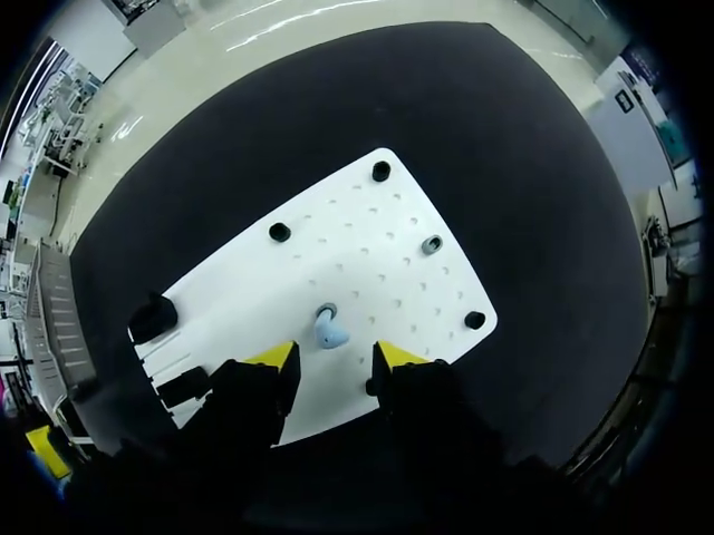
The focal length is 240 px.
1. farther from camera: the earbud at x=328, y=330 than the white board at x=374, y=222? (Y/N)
N
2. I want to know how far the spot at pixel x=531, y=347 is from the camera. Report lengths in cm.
14.0
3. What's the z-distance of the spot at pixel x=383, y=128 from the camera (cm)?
17.0
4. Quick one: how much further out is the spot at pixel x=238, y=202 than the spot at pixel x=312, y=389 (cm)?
2.5
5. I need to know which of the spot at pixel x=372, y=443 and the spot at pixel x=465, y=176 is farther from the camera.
spot at pixel x=465, y=176
